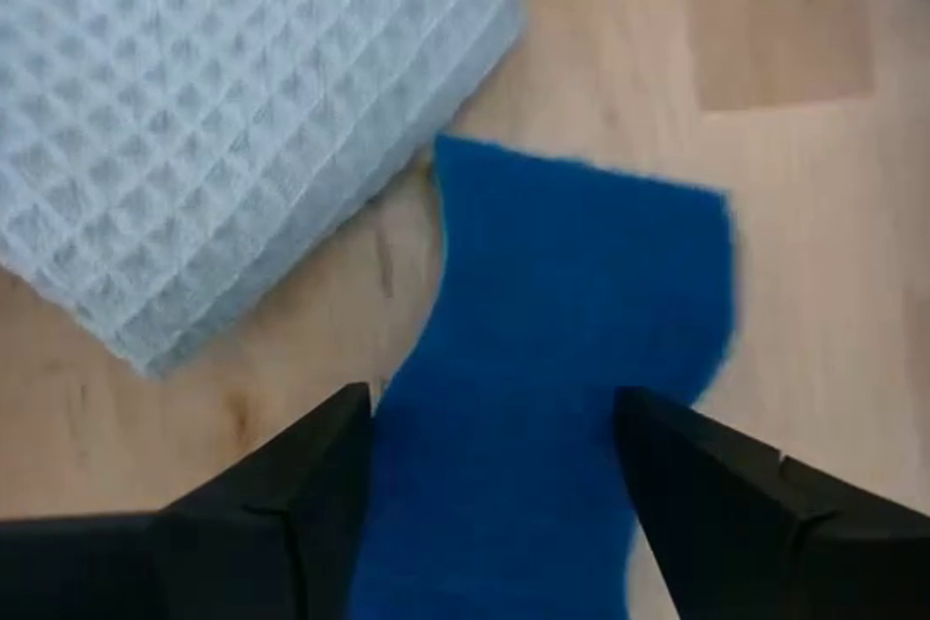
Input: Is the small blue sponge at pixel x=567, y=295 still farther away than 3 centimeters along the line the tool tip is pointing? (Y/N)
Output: N
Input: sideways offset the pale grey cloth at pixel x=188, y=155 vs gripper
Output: left: 0.052 meters
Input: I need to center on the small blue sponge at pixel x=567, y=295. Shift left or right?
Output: right
